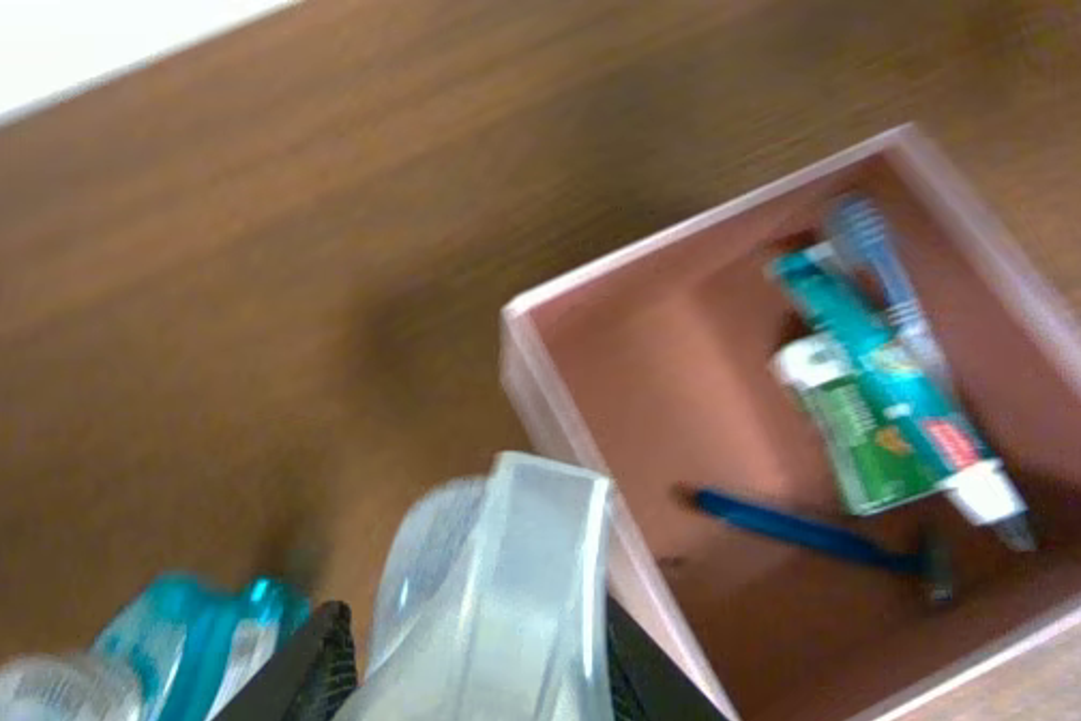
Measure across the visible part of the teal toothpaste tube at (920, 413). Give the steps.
Physical span ≈ 17.6 cm
Edges: (795, 253), (1028, 550)
Span in the image = √((1028 - 795)² + (550 - 253)²) = 377 px
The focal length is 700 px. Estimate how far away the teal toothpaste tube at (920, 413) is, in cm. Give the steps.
Distance = focal length × physical span / span in the image = 700 × 17.6 / 377 = 32.7 cm
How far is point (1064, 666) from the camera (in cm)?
31.2
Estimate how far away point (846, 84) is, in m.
0.413
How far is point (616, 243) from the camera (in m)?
0.388
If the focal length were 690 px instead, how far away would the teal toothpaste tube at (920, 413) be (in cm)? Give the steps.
Distance = focal length × physical span / span in the image = 690 × 17.6 / 377 = 32.2 cm
